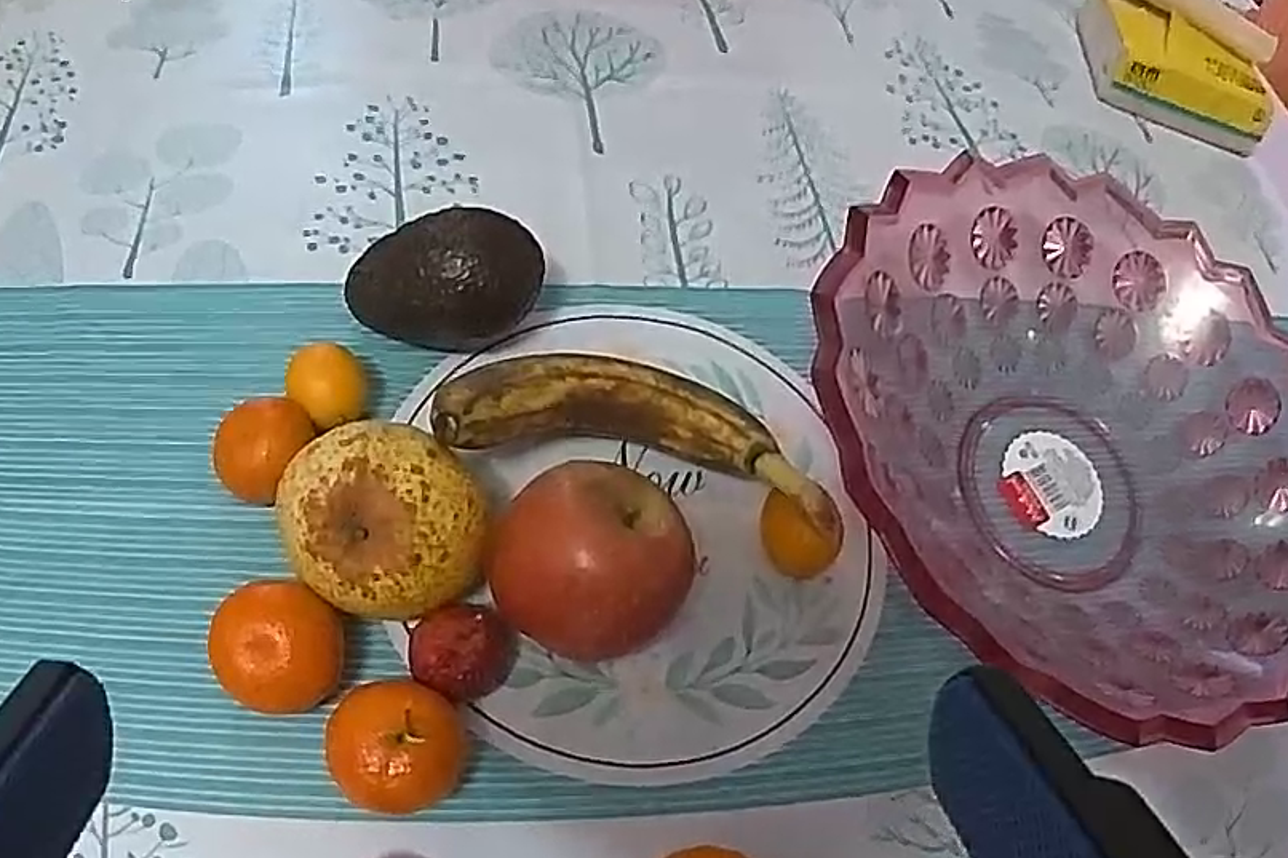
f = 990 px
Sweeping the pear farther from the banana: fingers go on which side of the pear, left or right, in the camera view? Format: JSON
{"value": "right"}
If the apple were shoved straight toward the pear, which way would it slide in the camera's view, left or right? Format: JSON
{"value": "left"}
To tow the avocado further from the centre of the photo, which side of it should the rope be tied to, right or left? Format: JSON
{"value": "left"}
